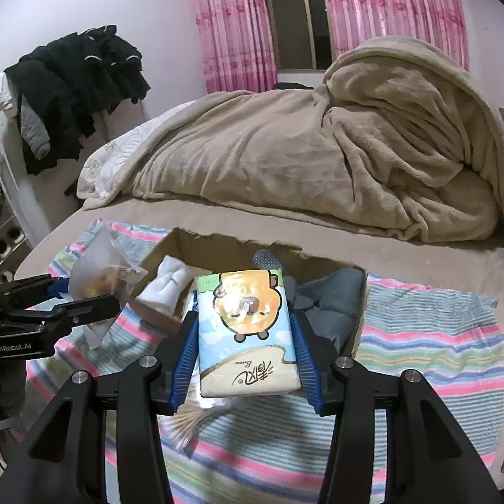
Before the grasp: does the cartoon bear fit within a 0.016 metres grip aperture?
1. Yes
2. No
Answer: 2.
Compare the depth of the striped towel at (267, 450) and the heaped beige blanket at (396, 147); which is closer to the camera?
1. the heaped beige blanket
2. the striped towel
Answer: 2.
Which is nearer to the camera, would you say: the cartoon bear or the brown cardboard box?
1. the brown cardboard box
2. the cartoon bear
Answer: 2.
